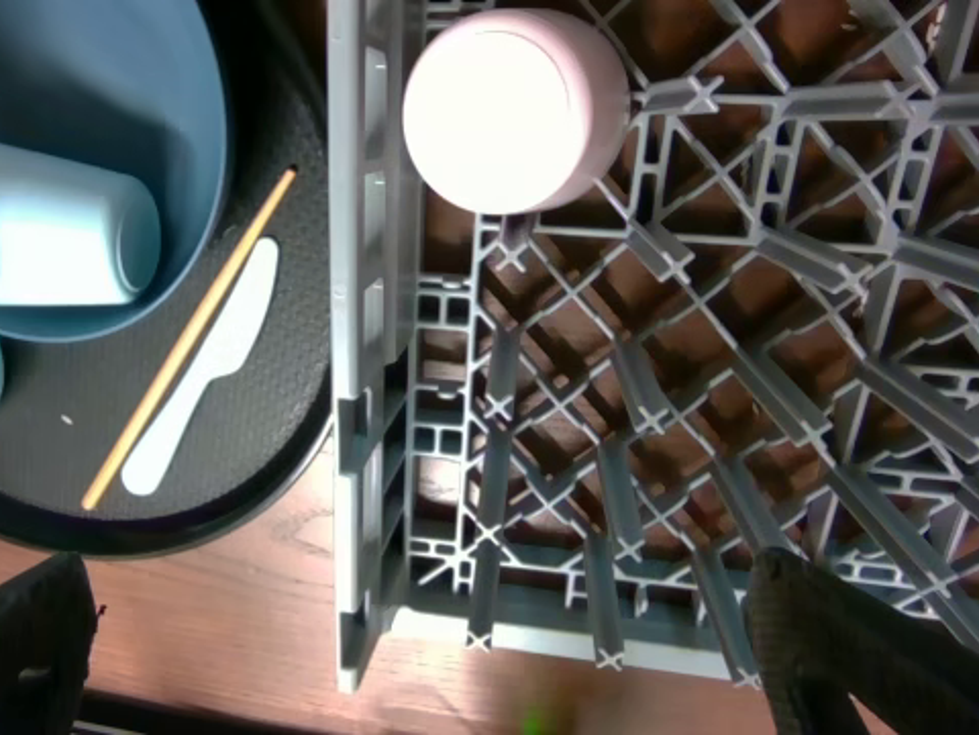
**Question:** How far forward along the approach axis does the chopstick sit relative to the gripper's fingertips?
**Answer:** 9.6in

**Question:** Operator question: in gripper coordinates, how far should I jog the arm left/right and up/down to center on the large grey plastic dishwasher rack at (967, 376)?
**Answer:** 9.0in to the right / 1.9in down

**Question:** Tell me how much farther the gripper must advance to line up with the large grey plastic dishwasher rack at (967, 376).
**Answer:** 7.0in

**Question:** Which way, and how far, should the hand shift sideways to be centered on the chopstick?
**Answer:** 4.3in to the left

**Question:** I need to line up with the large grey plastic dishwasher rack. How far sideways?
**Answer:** 9.0in to the right

